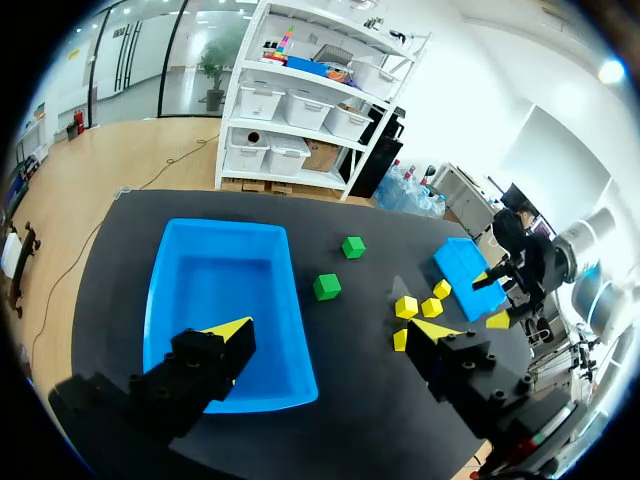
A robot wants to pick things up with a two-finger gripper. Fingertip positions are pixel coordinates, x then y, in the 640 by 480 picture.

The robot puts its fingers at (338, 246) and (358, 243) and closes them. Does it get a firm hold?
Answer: Yes

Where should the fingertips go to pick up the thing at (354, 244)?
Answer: [[344, 235], [360, 265]]

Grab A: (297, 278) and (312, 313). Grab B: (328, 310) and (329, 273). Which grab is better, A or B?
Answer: B

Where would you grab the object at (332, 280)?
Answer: [[317, 274], [332, 306]]

